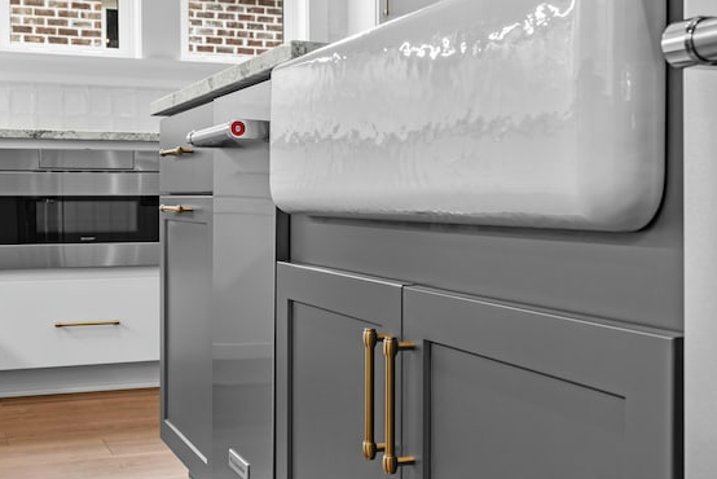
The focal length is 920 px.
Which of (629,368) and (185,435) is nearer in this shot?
(629,368)

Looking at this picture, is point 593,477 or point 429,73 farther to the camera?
point 429,73

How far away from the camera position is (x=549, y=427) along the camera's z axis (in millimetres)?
817

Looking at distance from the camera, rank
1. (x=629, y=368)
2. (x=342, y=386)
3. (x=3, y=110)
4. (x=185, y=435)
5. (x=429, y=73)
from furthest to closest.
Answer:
(x=3, y=110)
(x=185, y=435)
(x=342, y=386)
(x=429, y=73)
(x=629, y=368)

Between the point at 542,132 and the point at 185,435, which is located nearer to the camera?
the point at 542,132

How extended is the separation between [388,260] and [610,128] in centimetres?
47

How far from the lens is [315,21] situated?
14.8 ft

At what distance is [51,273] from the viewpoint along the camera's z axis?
3304 mm

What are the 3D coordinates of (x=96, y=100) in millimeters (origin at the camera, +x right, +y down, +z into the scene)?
(-1174, -623, 4103)

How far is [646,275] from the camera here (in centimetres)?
72

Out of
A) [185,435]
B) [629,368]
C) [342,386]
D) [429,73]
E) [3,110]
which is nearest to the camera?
[629,368]

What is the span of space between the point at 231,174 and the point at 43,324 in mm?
1896

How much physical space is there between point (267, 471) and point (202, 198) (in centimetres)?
60

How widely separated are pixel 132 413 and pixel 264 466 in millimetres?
1639

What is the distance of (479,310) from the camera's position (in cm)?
90

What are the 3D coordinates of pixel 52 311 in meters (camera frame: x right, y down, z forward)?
(-1.09, 0.26, 3.28)

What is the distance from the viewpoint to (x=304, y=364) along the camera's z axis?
1340mm

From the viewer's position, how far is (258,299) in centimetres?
153

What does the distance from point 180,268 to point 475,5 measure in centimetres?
131

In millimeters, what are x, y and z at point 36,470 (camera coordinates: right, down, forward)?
(-829, 595, 2369)

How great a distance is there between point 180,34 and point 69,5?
0.51m

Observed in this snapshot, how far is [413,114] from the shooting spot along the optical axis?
0.97 metres

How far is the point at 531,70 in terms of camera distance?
2.54ft
